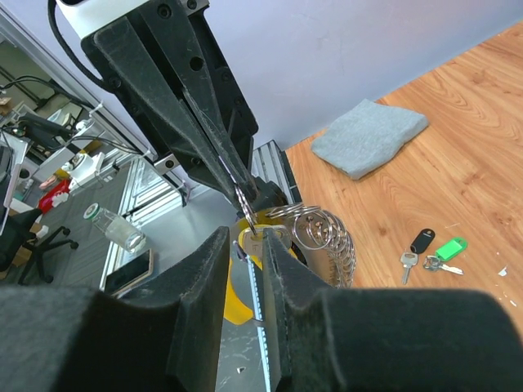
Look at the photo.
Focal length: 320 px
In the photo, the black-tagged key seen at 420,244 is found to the right of the gripper.
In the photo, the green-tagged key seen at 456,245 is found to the right of the gripper.
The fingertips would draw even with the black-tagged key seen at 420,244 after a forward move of 18.0 cm.
